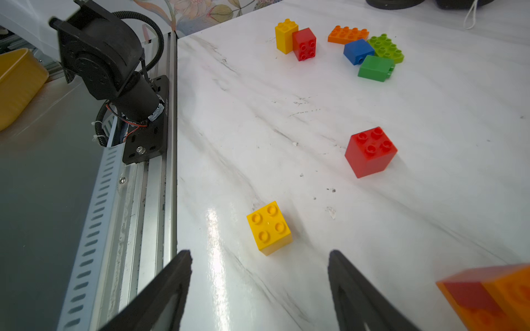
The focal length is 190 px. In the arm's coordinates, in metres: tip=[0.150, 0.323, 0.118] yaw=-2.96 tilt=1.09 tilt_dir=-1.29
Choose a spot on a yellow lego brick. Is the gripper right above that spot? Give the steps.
Yellow lego brick: at (269, 228)
Spot straight below the gripper: (278, 280)
Offset right in the picture ≈ -0.003 m
Offset up in the picture ≈ 0.035 m
Picture right, in the arm's axes = (cos(yaw), sin(yaw)) = (cos(-2.96), sin(-2.96)) = (-0.984, -0.181)
Picture up, in the arm's axes = (-sin(yaw), cos(yaw)) = (0.181, -0.984)
Move = offset right · picture right + offset up · picture up = -0.003 · (-0.984, -0.181) + 0.035 · (0.181, -0.984) = (0.009, -0.034) m
Target = tip + move = (0.150, 0.323) + (0.009, -0.034) = (0.159, 0.289) m
Length of the move = √(0.009² + (-0.034)²) = 0.035 m
Lined up (within 0.02 m)? 0.035 ≥ 0.02, so no
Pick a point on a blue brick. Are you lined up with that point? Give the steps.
Blue brick: at (357, 48)
Spot straight below the gripper: (278, 280)
Offset right in the picture ≈ 0.148 m
Offset up in the picture ≈ 0.299 m
Picture right, in the arm's axes = (cos(yaw), sin(yaw)) = (cos(-2.96), sin(-2.96)) = (-0.984, -0.181)
Picture up, in the arm's axes = (-sin(yaw), cos(yaw)) = (0.181, -0.984)
Move = offset right · picture right + offset up · picture up = 0.148 · (-0.984, -0.181) + 0.299 · (0.181, -0.984) = (-0.092, -0.321) m
Target = tip + move = (0.150, 0.323) + (-0.092, -0.321) = (0.058, 0.002) m
Length of the move = √((-0.092)² + (-0.321)²) = 0.334 m
Lined up (within 0.02 m)? 0.334 ≥ 0.02, so no
